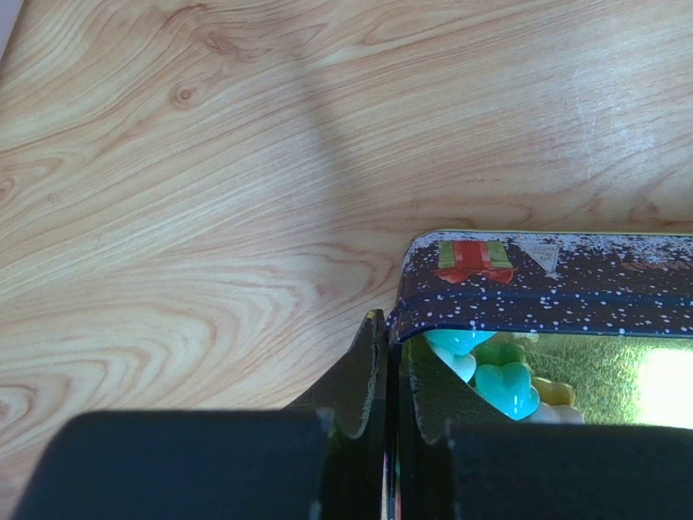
How far is the tin @ <622, 287> away from the spot at pixel <689, 181>? Measure in mm. Leave out the unit.
58
Let me check the distance from the spot at pixel <224, 288> to the spot at pixel <432, 283>. Measure in mm. Leave out the unit.
85
The spot at pixel <657, 145> or the tin @ <622, 287>: which one is farther away from the camera?
spot at pixel <657, 145>
